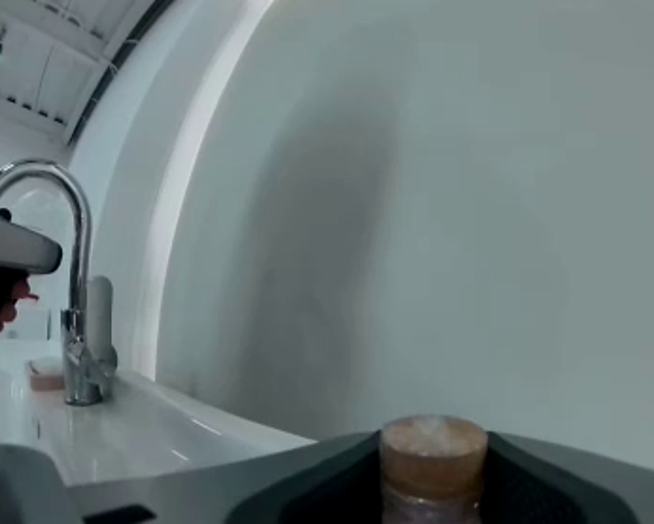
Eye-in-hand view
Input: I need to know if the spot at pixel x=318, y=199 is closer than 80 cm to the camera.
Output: Yes
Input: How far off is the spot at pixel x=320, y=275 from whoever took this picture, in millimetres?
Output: 371 mm
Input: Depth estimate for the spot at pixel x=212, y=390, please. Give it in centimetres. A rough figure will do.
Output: 47 cm
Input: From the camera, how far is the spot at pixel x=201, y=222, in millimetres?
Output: 594 mm
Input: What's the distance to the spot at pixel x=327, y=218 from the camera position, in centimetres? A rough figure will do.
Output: 38 cm
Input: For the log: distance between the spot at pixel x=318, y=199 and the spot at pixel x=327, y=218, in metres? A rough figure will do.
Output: 0.04 m
